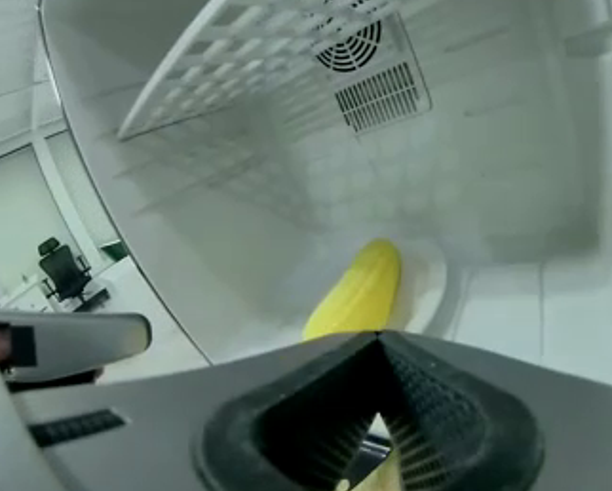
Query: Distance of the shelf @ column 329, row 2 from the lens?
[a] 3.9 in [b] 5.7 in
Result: [b]
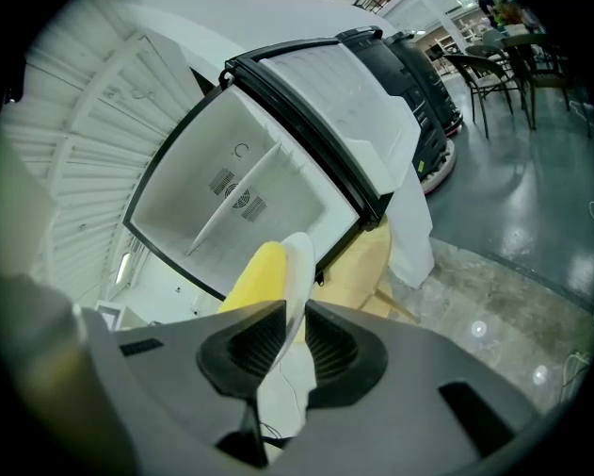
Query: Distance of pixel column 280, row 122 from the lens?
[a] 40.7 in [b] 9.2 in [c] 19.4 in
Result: [b]
